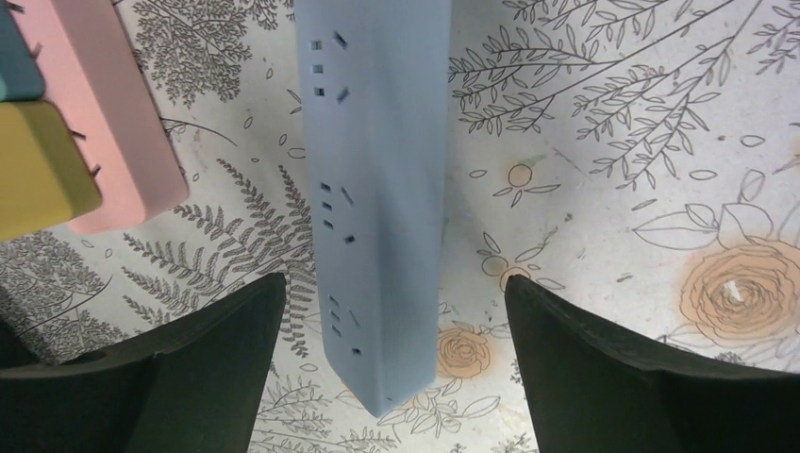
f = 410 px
<question>Test item: indicate whether the pink power strip located at 71,28 is located left or right of the gripper.</question>
<answer>left</answer>
<question>If I wanted my jaws lined up with the pale blue power strip located at 374,42, how far would I slide sideways?</question>
<answer>0.5 centimeters to the left</answer>
<question>How far away does the pink power strip located at 71,28 sit from the point where this was shot?</question>
<answer>13.5 centimeters</answer>
<question>What is the projected distance from the fingertips to the pale blue power strip located at 374,42 along the approach direction?</question>
<answer>1.7 centimeters</answer>
